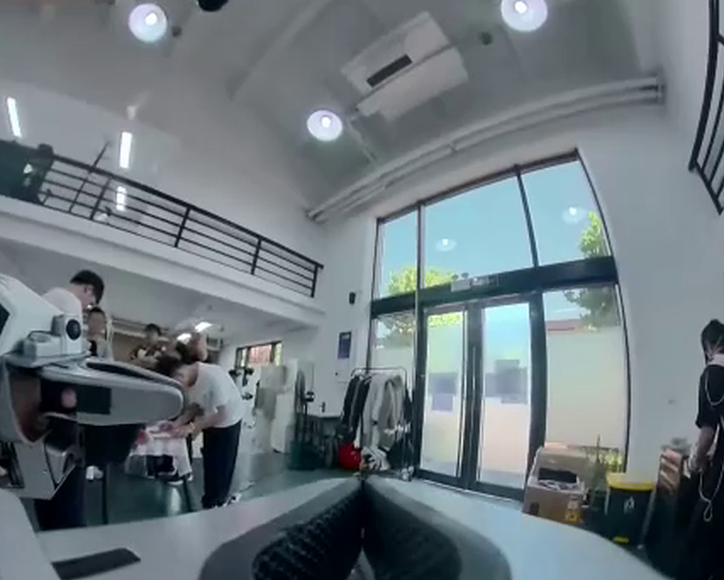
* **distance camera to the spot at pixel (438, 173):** 5.0m
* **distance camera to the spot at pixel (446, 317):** 4.2m
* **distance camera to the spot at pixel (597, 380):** 2.4m
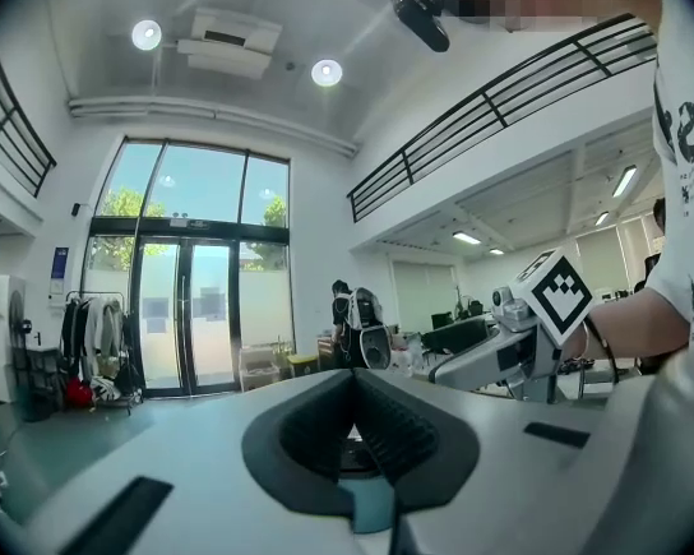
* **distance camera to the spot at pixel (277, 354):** 3.5m
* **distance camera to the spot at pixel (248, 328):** 3.5m
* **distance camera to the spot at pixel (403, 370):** 3.6m
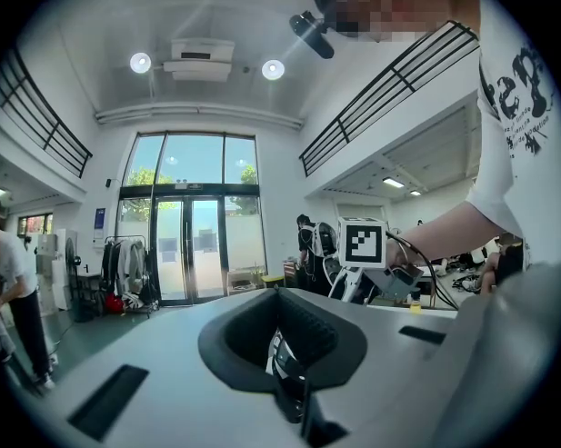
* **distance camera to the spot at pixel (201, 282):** 3.2m
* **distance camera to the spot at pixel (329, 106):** 3.4m
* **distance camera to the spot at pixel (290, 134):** 5.0m
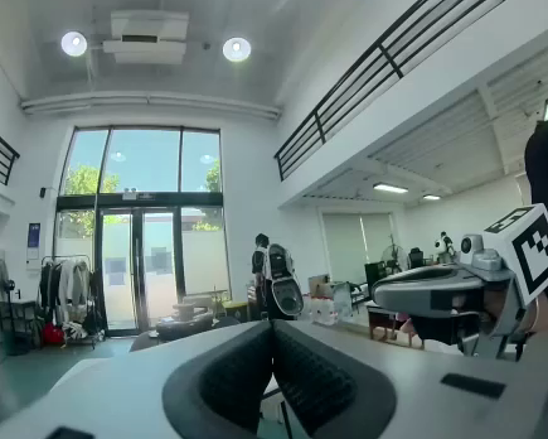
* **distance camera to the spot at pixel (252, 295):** 3.5m
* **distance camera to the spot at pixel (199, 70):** 4.5m
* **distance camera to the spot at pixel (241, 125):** 5.5m
